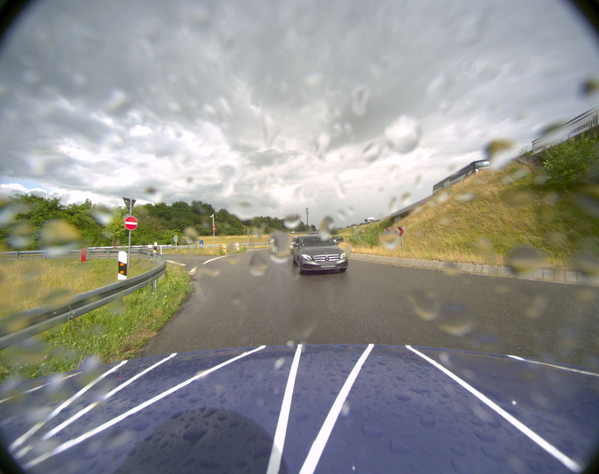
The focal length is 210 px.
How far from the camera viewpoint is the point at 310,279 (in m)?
7.71

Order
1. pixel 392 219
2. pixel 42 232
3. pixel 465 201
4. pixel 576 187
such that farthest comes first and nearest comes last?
1. pixel 392 219
2. pixel 42 232
3. pixel 465 201
4. pixel 576 187

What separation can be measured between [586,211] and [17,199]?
2267 inches

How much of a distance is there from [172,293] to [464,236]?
13808 millimetres

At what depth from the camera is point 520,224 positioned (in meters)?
10.1

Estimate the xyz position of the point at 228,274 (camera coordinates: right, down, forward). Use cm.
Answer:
(-317, 153, 930)

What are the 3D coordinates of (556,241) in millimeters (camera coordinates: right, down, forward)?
(10411, 90, 8576)

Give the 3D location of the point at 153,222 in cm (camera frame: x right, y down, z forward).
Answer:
(-2762, -313, 3956)

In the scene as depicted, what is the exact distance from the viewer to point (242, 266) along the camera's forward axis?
37.1 feet

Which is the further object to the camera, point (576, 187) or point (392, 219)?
point (392, 219)

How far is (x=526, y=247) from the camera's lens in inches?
349

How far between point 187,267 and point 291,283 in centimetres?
741

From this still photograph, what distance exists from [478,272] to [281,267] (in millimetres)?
7652

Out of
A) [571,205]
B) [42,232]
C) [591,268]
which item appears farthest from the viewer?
[42,232]

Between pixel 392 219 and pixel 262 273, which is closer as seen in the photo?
pixel 262 273

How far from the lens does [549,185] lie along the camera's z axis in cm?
1070

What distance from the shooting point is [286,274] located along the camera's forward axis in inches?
343

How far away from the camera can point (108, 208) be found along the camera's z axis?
3710cm

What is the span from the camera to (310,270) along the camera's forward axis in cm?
759

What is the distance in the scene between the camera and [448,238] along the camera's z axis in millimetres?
11694

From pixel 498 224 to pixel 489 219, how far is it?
654mm

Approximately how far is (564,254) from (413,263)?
5.25m

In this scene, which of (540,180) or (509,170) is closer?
(540,180)
